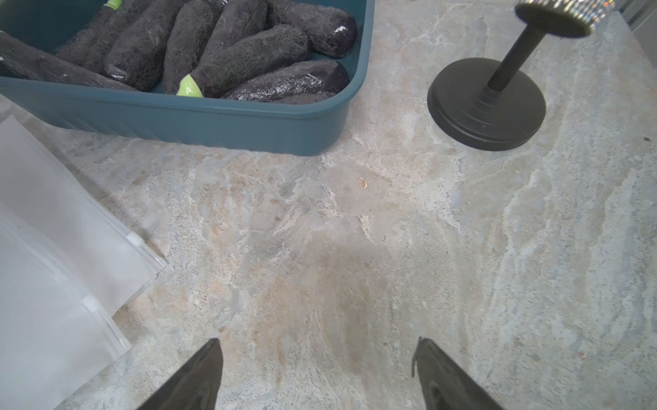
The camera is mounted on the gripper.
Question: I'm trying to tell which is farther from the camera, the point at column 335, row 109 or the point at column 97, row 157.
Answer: the point at column 97, row 157

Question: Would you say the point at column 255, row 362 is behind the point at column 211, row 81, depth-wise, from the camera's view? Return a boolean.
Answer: false

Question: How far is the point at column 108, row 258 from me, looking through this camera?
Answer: about 19.7 centimetres

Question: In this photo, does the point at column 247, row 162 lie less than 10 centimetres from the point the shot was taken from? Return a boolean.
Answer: false

